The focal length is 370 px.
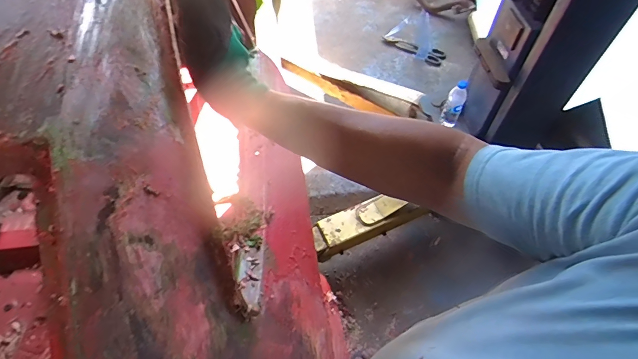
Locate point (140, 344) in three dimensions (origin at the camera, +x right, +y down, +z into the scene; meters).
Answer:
(-0.158, 0.146, 0.329)

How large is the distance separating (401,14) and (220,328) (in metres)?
2.312

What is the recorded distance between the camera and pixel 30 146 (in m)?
0.318

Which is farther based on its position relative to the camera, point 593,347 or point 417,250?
point 417,250

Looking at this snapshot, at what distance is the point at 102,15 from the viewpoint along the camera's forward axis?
0.382 meters

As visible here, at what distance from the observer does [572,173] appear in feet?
0.936

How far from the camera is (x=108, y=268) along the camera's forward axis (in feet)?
1.063

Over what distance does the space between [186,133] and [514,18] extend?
3.454 ft

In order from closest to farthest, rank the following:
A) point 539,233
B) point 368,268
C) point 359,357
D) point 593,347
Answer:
point 593,347 → point 539,233 → point 359,357 → point 368,268

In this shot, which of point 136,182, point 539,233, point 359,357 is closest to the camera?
point 539,233

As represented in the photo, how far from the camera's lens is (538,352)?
0.795ft

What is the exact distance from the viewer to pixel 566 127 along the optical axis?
1637 millimetres

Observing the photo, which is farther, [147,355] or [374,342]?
[374,342]

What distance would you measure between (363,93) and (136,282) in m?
1.492

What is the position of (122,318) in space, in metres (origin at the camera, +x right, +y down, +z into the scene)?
(-0.171, 0.120, 0.323)

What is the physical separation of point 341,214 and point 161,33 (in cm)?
100.8

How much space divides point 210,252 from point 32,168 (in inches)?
7.48

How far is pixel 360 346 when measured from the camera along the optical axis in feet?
4.352

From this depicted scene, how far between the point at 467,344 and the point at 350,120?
0.773 feet

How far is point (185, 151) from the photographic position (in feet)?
1.431

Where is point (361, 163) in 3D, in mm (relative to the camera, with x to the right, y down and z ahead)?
(47, -18, 409)

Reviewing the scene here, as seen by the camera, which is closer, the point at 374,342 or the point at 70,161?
the point at 70,161

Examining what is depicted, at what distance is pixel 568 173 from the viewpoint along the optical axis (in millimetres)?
288
